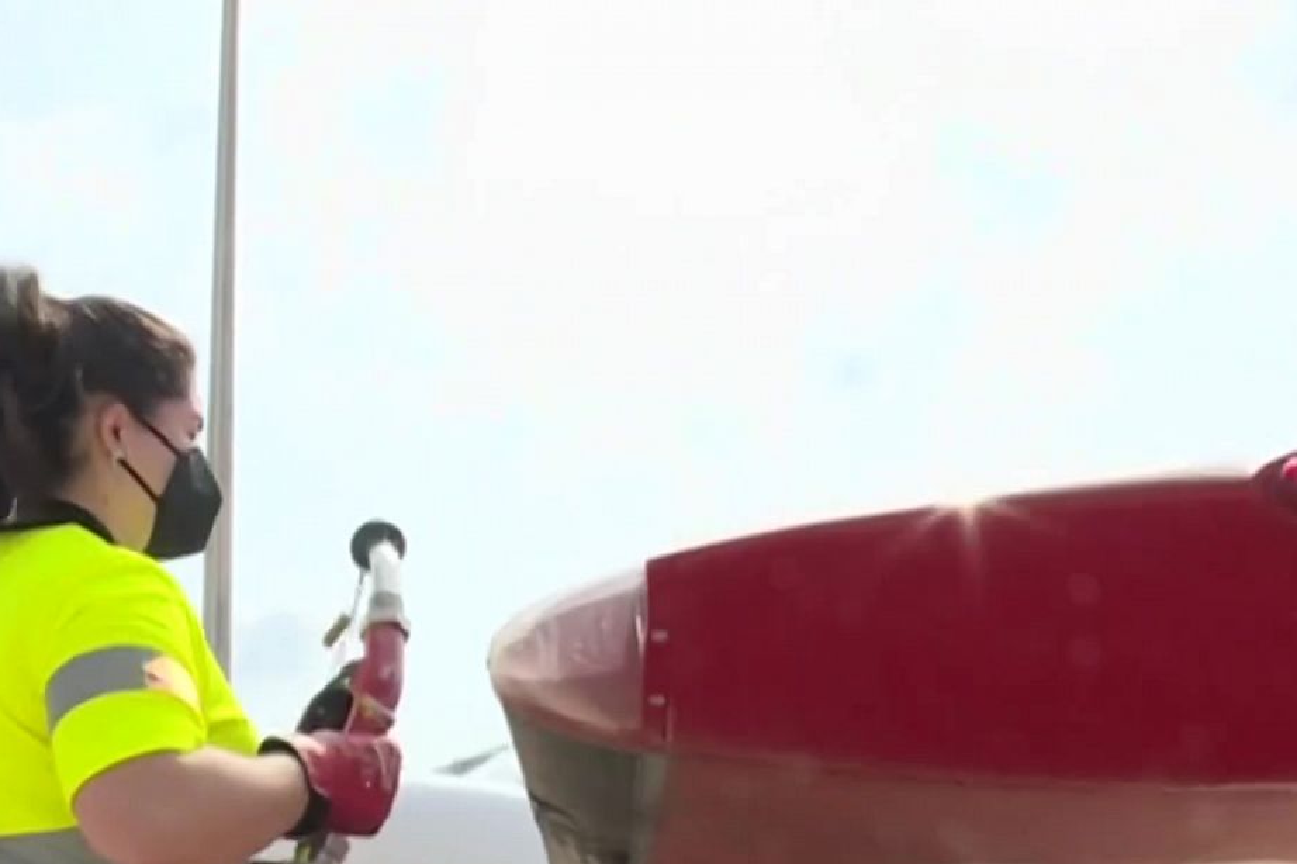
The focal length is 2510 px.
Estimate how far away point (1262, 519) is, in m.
2.703
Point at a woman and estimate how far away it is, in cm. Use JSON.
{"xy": [73, 784], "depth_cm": 231.8}
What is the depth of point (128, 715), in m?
2.313
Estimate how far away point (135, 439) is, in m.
2.609
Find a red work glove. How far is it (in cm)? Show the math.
Location: (343, 781)
Endpoints: (276, 736), (387, 812)
Span in the image = √((387 - 276)² + (812 - 736)²) = 135 px
Physical span ≈ 13.3 cm
Distance = focal length × physical span / span in the image = 2510 × 13.3 / 135 = 247.3 cm
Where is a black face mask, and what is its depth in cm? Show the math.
Location: (182, 501)
Endpoints: (159, 429), (184, 553)
Span in the image = √((184 - 159)² + (553 - 429)²) = 126 px
Physical span ≈ 13.5 cm
Distance = focal length × physical span / span in the image = 2510 × 13.5 / 126 = 268.9 cm
